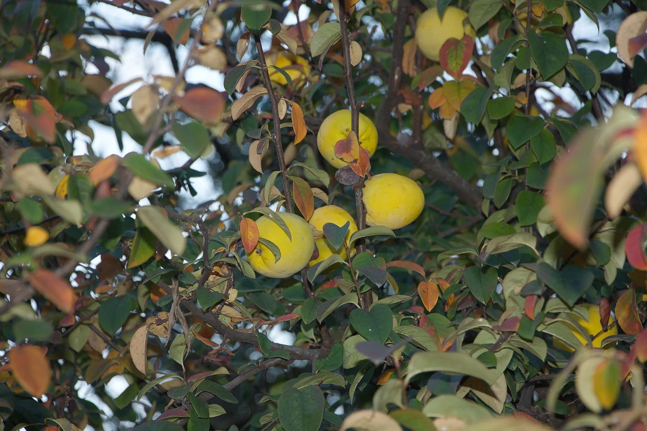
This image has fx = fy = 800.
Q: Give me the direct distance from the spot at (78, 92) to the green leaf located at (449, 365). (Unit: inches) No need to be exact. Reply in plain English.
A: The estimated distance from the green leaf located at (449, 365) to the spot at (78, 92) is 32in.
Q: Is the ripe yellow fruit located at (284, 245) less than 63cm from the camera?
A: No
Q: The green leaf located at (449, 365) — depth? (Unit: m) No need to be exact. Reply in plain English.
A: The green leaf located at (449, 365) has a depth from the camera of 0.62m.
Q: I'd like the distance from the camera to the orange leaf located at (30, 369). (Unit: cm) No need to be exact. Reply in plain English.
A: In this image, the depth of the orange leaf located at (30, 369) is roughly 61cm.
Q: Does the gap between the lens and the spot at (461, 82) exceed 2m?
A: No
